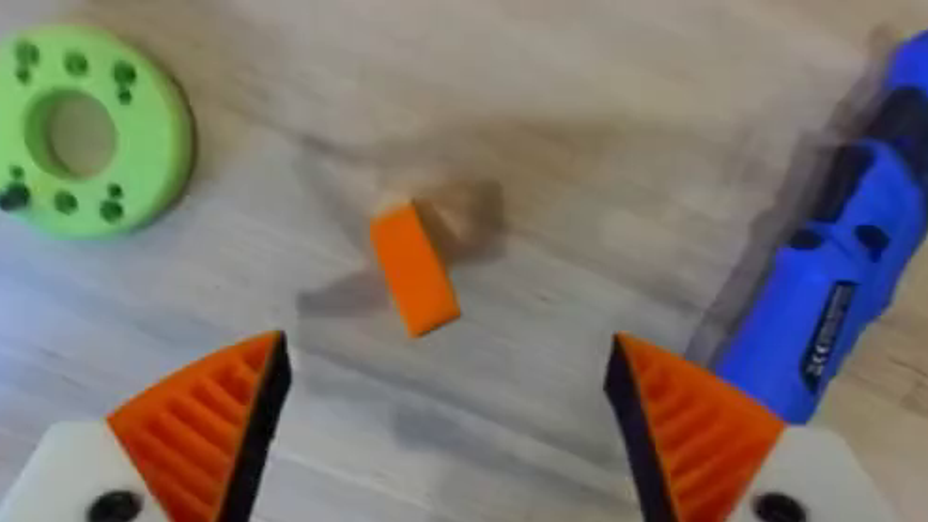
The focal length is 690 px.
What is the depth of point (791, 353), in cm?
29.8
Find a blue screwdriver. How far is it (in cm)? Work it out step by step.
Position in the image: (853, 273)
Opposite edges: (816, 196), (911, 253)
Apparent span = √((911 − 816)² + (253 − 196)²) = 111 px
True span ≈ 4.5 cm
Depth = focal length × true span / apparent span = 690 × 4.5 / 111 = 28.0 cm
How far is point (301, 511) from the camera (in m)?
0.352
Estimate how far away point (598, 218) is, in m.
0.322
